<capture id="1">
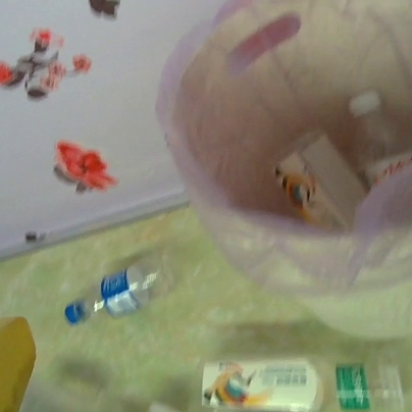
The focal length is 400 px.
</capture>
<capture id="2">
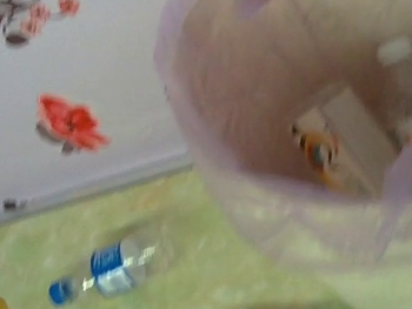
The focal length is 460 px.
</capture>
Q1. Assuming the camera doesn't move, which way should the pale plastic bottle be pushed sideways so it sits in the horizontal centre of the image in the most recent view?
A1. right

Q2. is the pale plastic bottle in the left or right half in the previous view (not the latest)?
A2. left

